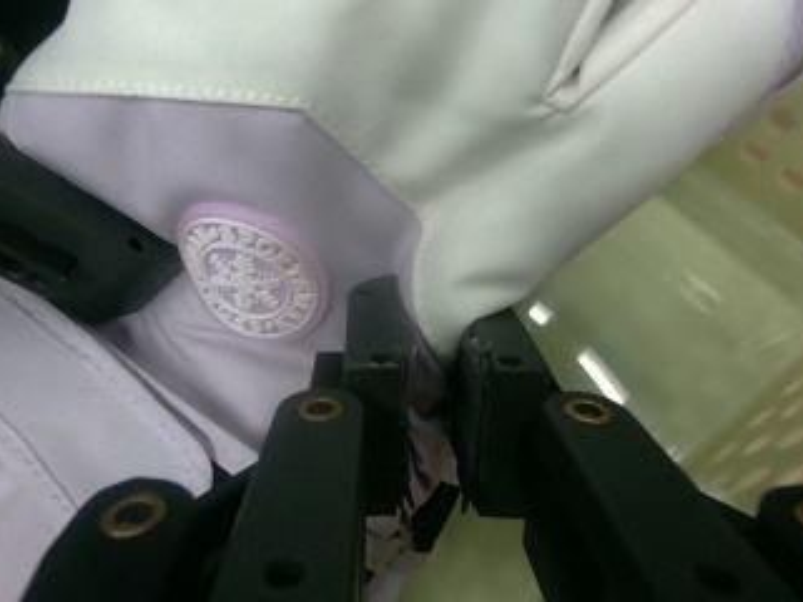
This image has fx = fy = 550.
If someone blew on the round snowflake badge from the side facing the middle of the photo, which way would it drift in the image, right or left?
Left.
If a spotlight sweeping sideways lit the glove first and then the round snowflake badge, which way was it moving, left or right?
Left.
